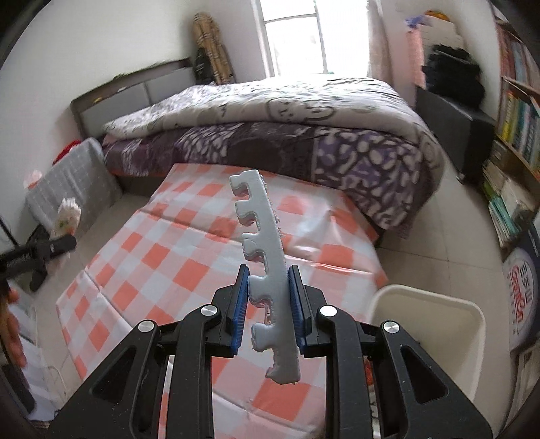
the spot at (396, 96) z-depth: 70.2 cm.
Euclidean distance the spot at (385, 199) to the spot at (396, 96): 67.8 cm.
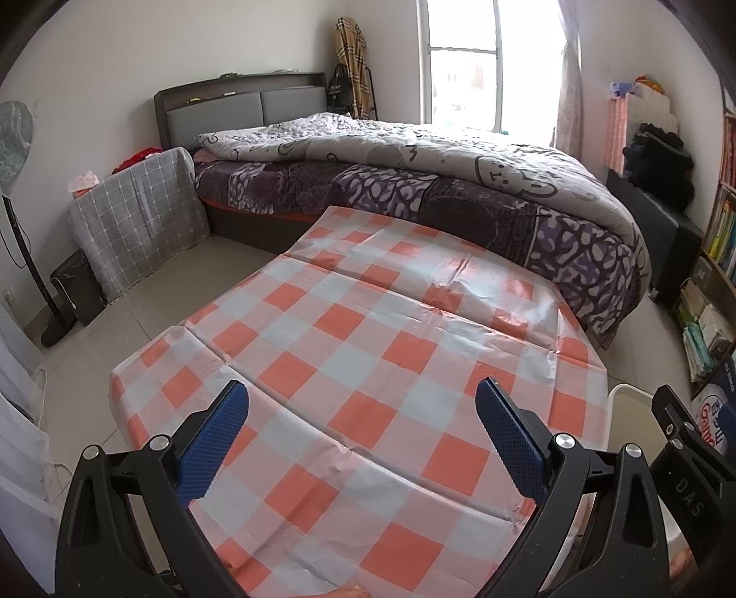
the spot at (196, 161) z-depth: 123.1 cm.
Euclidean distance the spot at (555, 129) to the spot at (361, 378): 248.7 cm.
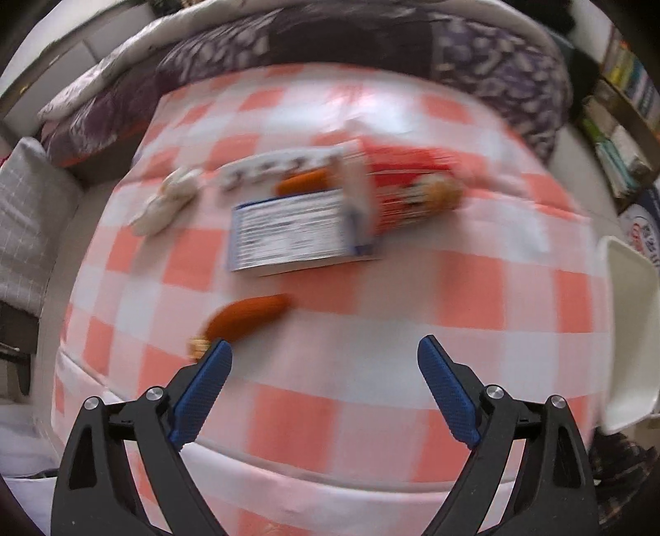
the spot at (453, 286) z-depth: 16.5 cm.
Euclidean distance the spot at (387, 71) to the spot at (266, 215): 30.4 cm.
